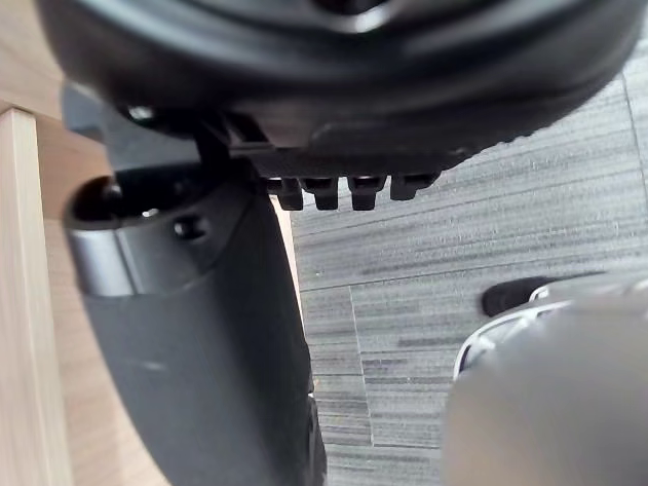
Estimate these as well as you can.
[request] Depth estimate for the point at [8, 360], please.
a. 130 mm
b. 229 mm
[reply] b
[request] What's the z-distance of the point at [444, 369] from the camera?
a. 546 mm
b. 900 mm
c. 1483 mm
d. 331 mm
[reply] a
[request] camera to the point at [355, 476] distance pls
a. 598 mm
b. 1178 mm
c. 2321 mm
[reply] a
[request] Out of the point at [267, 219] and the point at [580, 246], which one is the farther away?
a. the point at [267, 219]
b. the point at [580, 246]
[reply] b
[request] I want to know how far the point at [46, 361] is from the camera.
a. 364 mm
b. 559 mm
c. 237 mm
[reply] c
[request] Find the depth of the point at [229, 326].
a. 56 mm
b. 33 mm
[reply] a
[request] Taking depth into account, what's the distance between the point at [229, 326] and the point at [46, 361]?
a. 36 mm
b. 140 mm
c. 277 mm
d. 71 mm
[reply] c
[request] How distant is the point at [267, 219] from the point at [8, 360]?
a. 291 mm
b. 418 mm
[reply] a
